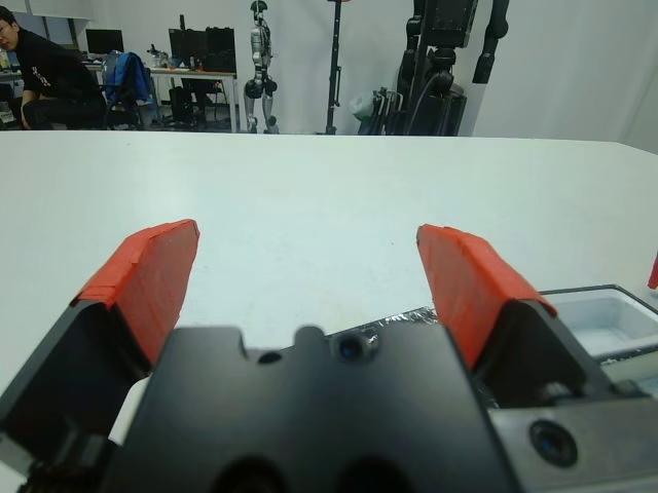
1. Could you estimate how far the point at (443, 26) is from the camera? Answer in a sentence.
The camera sees the point at (443, 26) at a depth of 160.9cm.
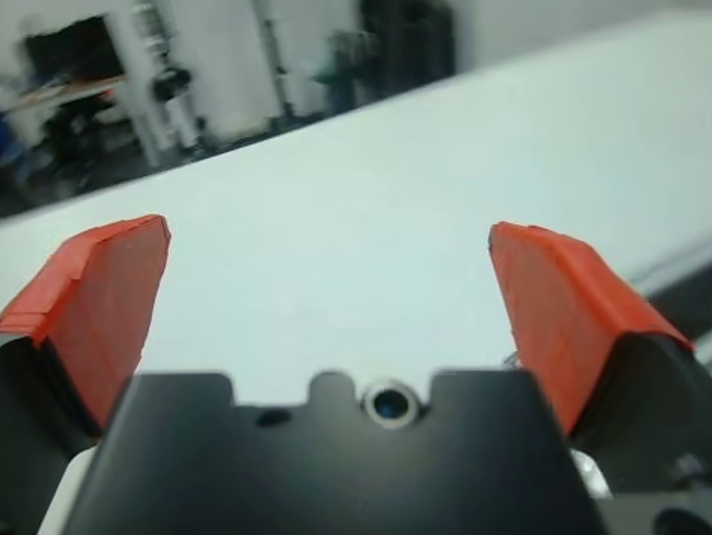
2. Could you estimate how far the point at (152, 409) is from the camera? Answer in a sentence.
The camera sees the point at (152, 409) at a depth of 5.4cm.
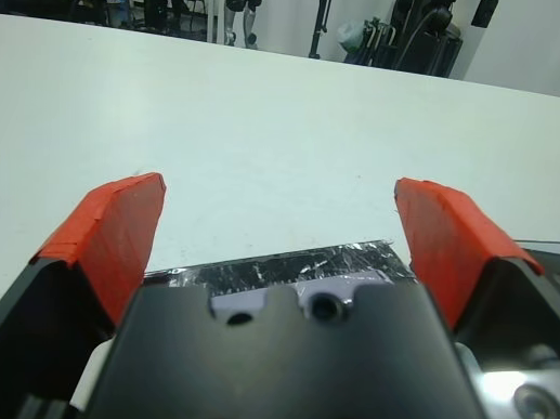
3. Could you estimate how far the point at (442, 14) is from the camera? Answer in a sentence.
The camera sees the point at (442, 14) at a depth of 167.3cm.
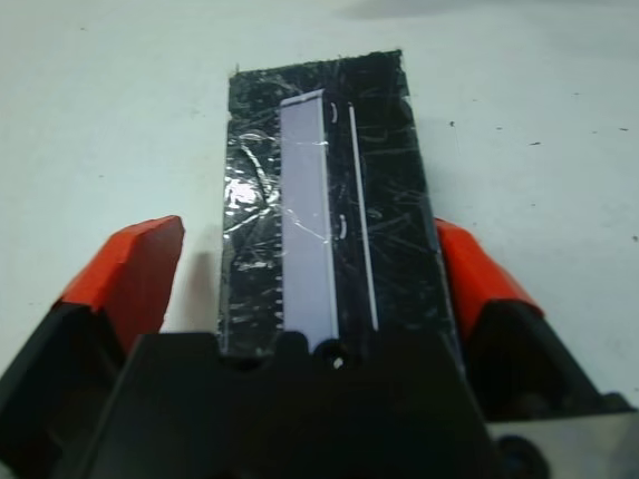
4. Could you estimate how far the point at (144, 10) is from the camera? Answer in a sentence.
The camera sees the point at (144, 10) at a depth of 20.9cm.
